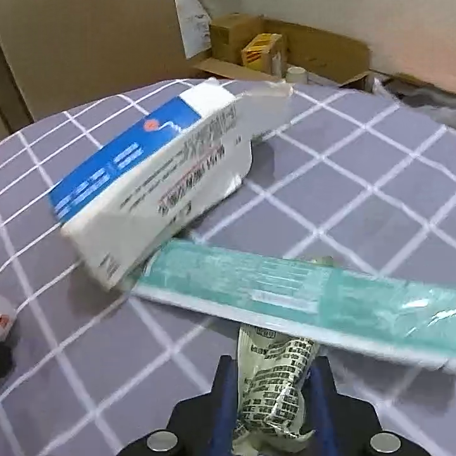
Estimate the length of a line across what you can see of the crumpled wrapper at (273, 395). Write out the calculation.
Actual span ≈ 3.9 cm
Edges: (268, 452), (279, 332)
Span in the image = √((279 − 268)² + (452 − 332)²) = 121 px
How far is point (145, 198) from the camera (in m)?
0.14
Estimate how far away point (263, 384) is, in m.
0.12
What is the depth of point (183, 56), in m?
0.91
